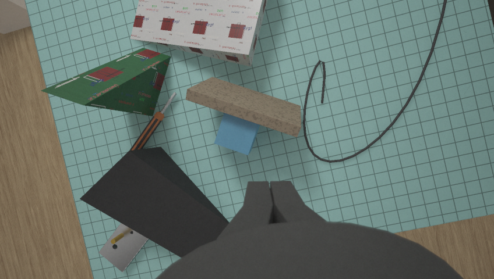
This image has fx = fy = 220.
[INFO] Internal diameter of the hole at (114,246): 0.8 centimeters
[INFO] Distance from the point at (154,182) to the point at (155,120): 9.6 centimeters
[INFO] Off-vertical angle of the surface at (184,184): 0 degrees
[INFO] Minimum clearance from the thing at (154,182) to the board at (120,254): 1.8 centimeters
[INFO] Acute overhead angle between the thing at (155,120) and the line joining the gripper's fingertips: 53 degrees
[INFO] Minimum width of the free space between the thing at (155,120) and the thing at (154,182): 1.3 centimeters
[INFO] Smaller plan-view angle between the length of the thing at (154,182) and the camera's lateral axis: 47 degrees
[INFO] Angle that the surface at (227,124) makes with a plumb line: 90 degrees
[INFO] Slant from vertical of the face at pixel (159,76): 0 degrees
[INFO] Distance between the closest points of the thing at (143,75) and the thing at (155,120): 0.4 centimeters
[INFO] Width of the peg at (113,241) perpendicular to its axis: 0.7 centimeters
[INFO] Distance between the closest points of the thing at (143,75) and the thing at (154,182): 4.9 centimeters
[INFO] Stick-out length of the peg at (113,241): 2.0 centimeters
